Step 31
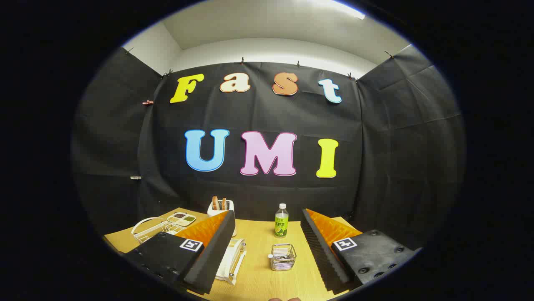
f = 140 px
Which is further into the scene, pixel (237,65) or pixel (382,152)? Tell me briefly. Pixel (237,65), I'd say.
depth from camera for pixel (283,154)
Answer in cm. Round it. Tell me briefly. Estimated at 85 cm.
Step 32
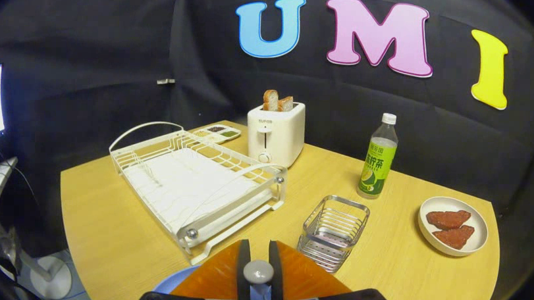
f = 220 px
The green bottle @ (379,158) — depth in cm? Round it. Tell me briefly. The camera is 41 cm from the green bottle @ (379,158).
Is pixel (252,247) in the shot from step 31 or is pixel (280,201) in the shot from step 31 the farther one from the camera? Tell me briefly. Pixel (280,201) in the shot from step 31, it's more distant.
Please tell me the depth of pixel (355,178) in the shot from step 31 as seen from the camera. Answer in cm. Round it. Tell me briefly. About 90 cm.
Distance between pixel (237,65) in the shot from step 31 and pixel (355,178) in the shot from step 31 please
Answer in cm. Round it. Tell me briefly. Looks like 140 cm.
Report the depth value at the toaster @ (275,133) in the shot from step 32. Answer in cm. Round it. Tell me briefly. I'd say 52 cm.
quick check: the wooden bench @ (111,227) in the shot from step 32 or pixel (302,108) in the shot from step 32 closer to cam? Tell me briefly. I'd say the wooden bench @ (111,227) in the shot from step 32.
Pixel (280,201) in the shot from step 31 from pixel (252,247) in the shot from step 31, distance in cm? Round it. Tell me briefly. Just about 41 cm.
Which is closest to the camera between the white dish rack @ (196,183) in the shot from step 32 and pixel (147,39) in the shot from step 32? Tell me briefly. It's the white dish rack @ (196,183) in the shot from step 32.
